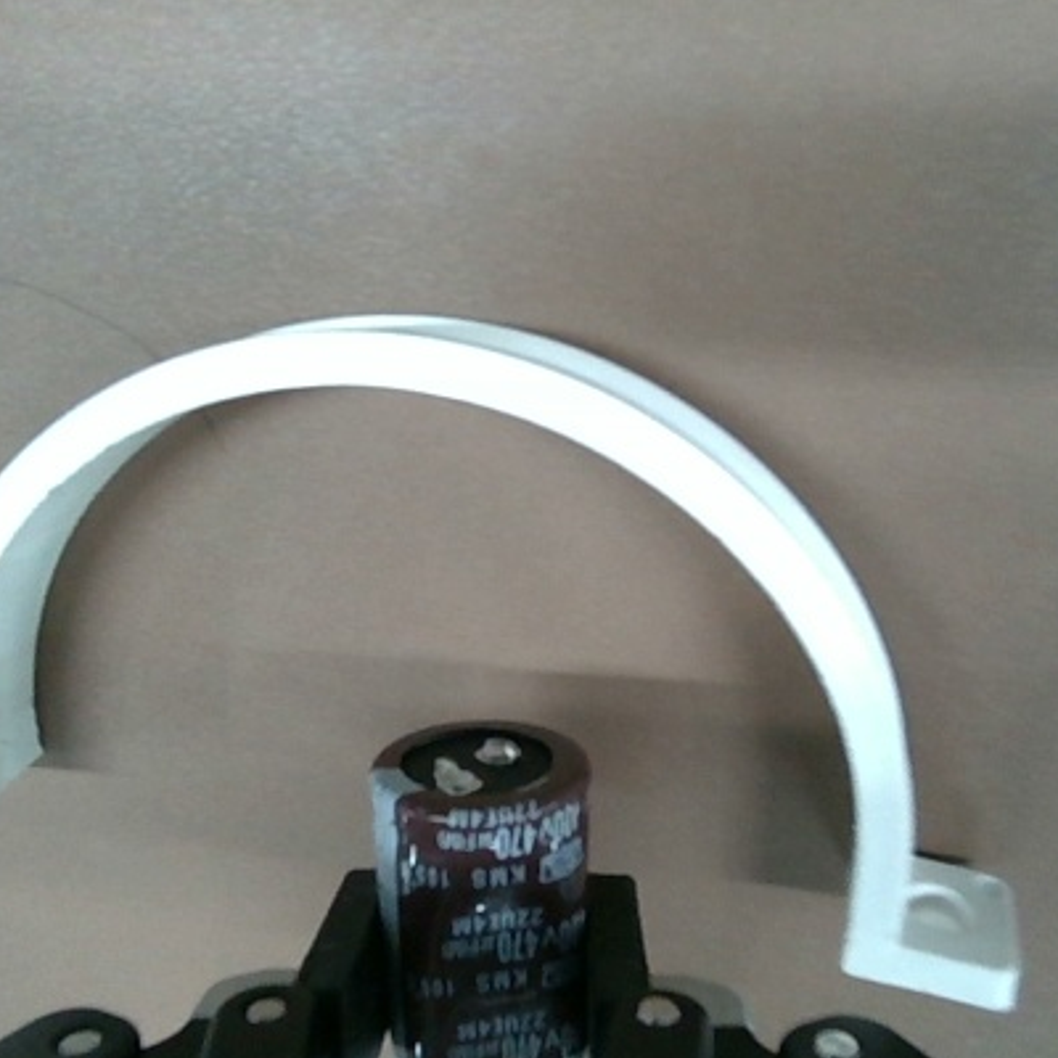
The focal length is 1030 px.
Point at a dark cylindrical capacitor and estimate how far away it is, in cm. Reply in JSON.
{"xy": [480, 805], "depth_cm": 12.8}
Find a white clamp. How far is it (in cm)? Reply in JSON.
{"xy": [932, 927], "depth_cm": 15.6}
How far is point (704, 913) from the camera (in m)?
0.185
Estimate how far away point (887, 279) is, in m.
0.141
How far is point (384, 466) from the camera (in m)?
0.163
